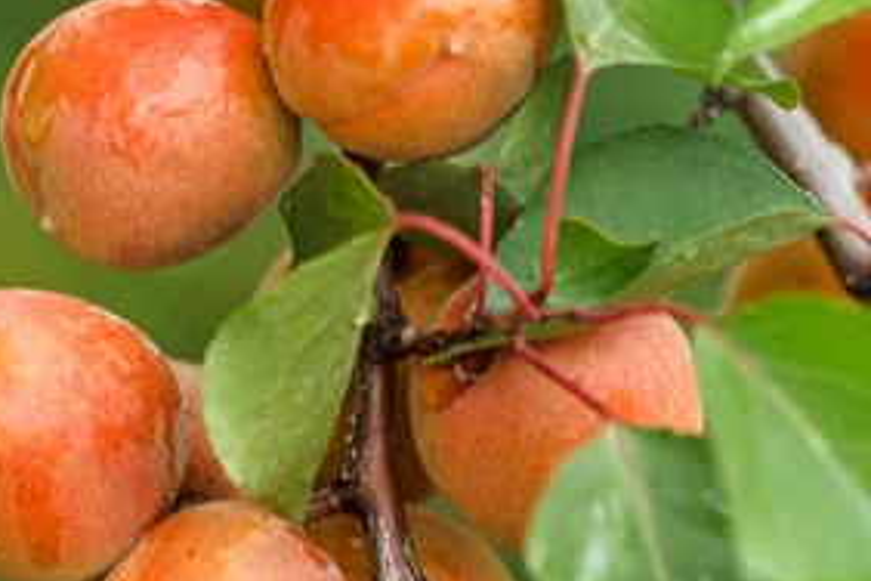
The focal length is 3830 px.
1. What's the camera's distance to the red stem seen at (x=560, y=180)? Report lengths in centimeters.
50.8 cm.
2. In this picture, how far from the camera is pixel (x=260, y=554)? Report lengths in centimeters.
51.5 cm.
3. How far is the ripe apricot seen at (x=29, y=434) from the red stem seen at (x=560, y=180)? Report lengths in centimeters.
8.0 cm.
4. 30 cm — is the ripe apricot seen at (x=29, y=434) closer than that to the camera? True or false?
False.
